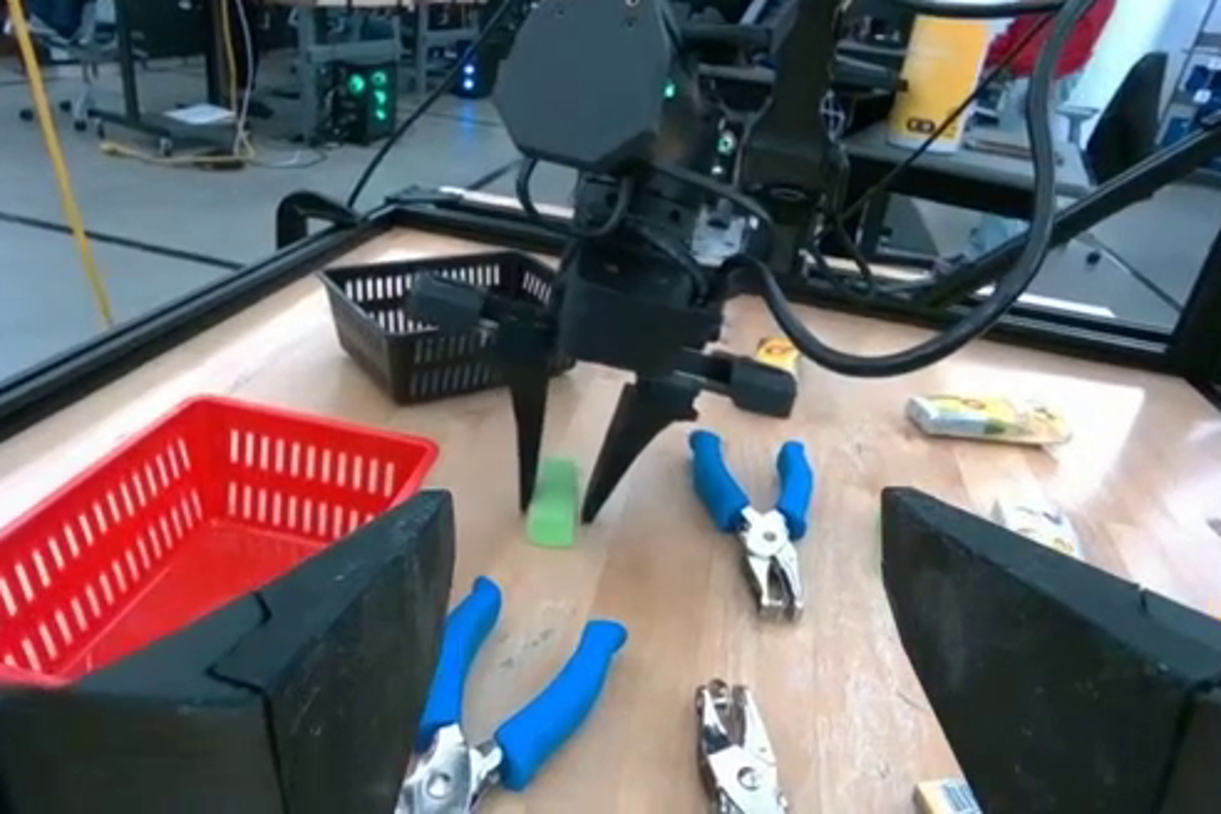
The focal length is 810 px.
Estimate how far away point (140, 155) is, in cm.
406.1
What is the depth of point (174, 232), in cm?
318.6
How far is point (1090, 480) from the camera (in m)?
0.492
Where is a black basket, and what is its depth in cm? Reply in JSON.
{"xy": [433, 366], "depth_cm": 46.3}
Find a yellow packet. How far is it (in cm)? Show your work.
Position in the image: (988, 418)
Endpoints: (906, 410), (1064, 426)
Span in pixels = √((1064 - 906)² + (426 - 410)²) = 159 px
True span ≈ 10.2 cm
Distance = focal length × true span / span in pixels = 810 × 10.2 / 159 = 52.0 cm
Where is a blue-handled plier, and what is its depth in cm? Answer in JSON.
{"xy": [773, 527], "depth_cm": 37.5}
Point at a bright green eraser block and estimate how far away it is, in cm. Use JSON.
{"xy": [554, 507], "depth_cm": 38.2}
